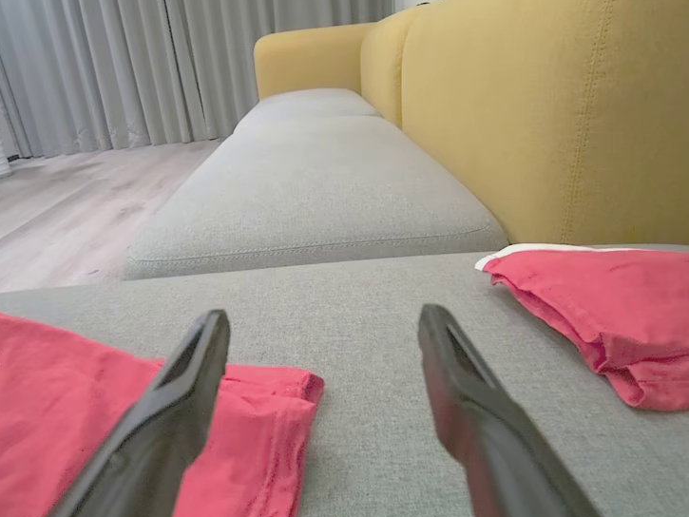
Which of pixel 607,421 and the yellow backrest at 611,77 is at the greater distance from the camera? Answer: The yellow backrest at 611,77.
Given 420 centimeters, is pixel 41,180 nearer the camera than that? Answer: Yes.
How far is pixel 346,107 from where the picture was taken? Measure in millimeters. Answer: 1787 millimeters.
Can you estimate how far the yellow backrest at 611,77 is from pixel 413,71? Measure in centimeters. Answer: 88.9 centimeters.
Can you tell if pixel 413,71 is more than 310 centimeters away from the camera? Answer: No.
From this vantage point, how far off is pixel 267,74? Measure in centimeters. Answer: 265.4 centimeters.
